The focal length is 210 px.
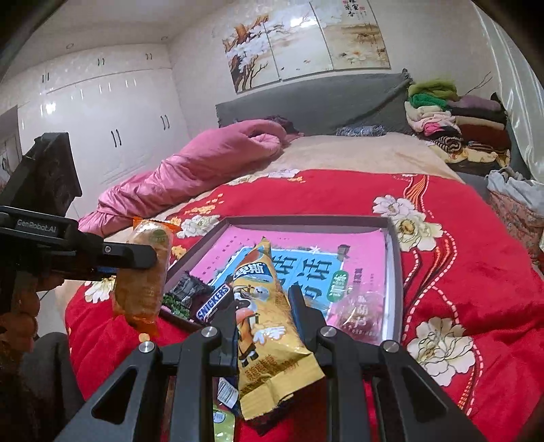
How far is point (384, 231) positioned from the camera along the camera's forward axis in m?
0.273

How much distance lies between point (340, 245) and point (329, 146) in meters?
1.028

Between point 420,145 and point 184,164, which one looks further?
point 420,145

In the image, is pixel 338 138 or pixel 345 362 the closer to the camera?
pixel 345 362

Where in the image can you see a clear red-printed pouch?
[360, 313]

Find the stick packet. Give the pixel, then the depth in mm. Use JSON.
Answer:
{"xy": [146, 279], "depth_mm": 138}

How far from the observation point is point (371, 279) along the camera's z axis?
22.2 cm

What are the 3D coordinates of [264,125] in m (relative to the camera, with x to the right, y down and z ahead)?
(-0.032, -0.731, 1.224)

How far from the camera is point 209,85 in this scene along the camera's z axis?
2156mm

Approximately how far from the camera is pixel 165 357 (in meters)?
0.064

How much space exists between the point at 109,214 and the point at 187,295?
725 mm

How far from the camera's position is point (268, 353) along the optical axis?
6.3 cm

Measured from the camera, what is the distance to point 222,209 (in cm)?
51.2

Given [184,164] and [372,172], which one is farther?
[184,164]

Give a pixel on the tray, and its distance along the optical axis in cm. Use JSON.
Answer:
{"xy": [394, 258], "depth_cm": 21.8}

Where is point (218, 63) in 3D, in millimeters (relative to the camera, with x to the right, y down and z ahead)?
(-656, -2249, 1934)

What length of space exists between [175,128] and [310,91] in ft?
6.261

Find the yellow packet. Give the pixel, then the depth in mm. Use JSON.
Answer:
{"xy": [269, 326], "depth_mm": 73}

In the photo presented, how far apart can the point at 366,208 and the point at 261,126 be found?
3.569ft

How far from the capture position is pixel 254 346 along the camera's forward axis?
0.221 feet

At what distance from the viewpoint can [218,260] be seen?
33.5 cm
